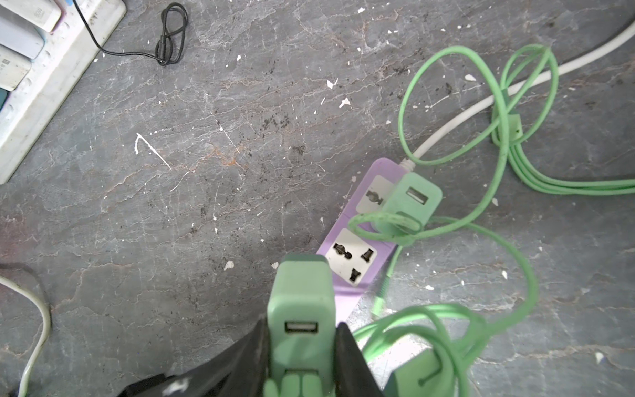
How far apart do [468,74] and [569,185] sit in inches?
4.54

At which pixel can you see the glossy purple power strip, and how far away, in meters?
(385,168), 0.193 meters

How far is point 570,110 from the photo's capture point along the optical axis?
20.2cm

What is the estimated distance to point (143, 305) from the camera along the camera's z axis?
0.257 m

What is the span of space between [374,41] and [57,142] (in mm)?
426

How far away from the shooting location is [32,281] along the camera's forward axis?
290 mm

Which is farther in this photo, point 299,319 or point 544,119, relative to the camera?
point 544,119

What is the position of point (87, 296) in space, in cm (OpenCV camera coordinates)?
(-28.8, 11.5, 27.2)

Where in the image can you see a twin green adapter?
(412, 202)

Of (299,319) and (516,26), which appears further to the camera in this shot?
(516,26)

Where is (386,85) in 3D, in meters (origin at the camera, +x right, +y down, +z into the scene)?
(0.066, -0.102, 0.228)

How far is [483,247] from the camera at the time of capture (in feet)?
0.671

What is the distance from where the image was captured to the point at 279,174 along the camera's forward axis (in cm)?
24.0

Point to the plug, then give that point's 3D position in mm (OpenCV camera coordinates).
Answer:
[300,290], at (-7, 33, 88)

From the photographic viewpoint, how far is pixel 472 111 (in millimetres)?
206

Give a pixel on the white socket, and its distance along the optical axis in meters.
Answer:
(349, 257), 0.193 meters

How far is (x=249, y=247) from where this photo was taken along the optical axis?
23.9cm

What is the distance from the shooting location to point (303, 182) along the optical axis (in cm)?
23.5

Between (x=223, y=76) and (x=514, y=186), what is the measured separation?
0.304 meters

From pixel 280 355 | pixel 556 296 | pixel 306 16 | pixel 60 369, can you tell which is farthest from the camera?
pixel 60 369

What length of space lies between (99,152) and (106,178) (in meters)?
0.036
